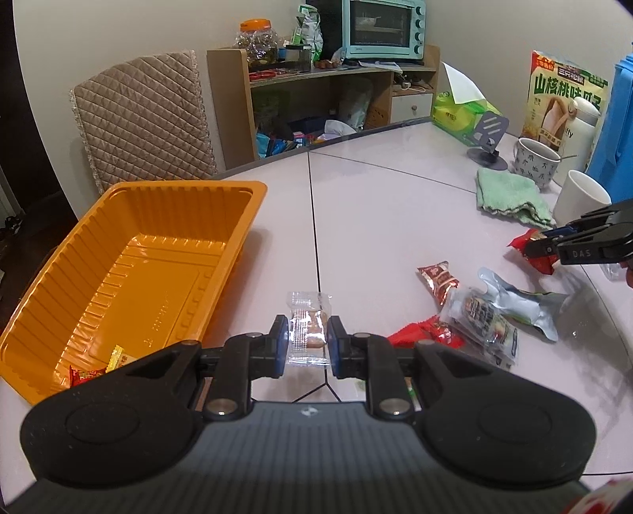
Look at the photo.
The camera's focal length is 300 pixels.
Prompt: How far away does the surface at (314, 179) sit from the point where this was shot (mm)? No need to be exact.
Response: 422 mm.

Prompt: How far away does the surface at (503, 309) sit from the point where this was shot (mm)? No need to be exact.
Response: 229 mm.

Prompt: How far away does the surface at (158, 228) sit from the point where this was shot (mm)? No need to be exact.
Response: 329 mm.

